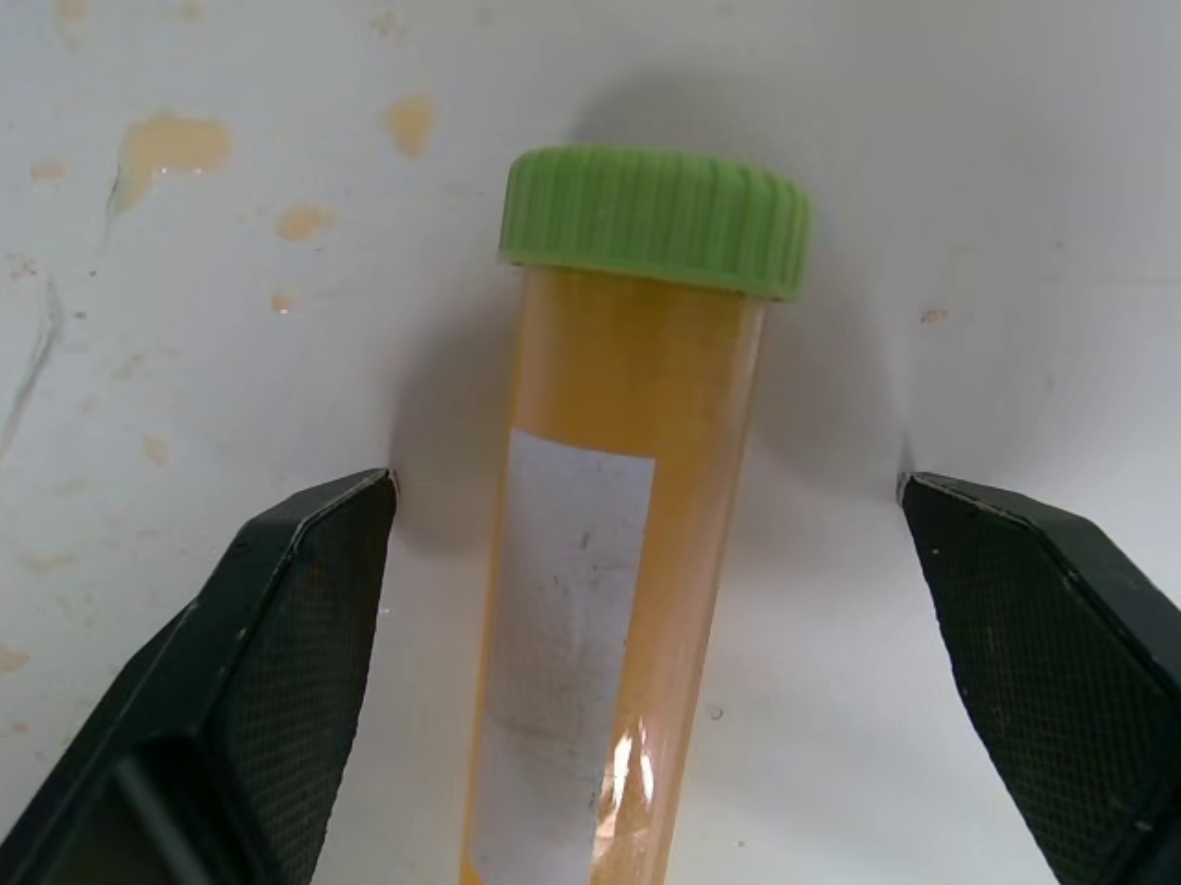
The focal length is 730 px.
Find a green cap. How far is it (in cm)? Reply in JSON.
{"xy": [670, 216], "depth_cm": 7.4}
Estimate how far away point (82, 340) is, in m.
0.11
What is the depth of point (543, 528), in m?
0.09
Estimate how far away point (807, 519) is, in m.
0.10
